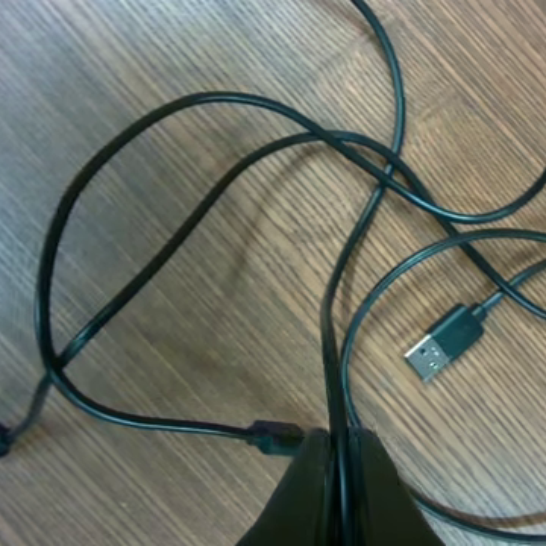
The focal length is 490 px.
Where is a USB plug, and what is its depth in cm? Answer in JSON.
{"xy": [445, 348], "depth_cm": 18.2}
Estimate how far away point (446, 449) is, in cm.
18.5
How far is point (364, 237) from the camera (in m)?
0.183
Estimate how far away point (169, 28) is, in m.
0.176
